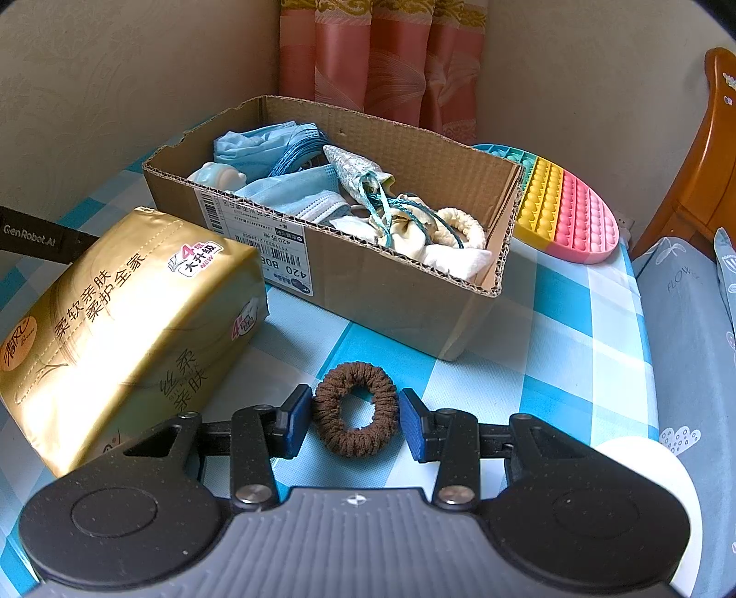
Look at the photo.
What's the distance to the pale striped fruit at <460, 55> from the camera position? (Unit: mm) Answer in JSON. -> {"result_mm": null}
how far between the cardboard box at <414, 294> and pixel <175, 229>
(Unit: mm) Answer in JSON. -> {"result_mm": 122}
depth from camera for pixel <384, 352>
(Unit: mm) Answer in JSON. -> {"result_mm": 191}
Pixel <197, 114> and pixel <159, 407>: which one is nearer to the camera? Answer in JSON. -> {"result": "pixel <159, 407>"}
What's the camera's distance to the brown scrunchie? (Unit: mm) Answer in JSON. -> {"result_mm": 161}
